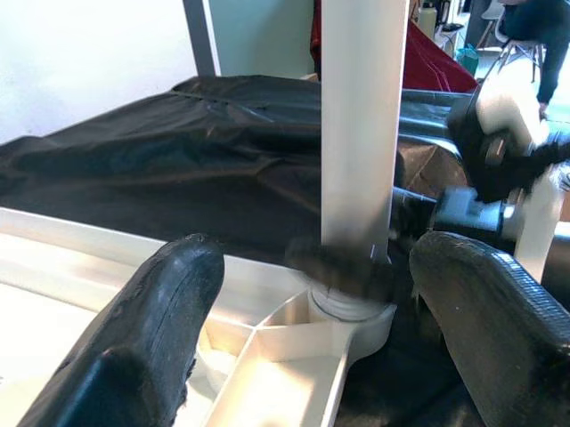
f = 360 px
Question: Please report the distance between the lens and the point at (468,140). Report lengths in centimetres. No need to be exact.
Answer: Depth: 17 cm.

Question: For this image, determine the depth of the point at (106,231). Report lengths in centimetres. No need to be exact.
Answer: 26 cm.

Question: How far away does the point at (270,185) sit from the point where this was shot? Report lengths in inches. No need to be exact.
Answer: I'd say 15 in.

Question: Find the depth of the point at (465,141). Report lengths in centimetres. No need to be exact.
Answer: The camera is 17 cm from the point at (465,141).

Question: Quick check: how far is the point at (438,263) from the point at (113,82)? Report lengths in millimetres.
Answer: That's roughly 736 mm.

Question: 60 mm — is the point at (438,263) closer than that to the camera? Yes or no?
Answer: No

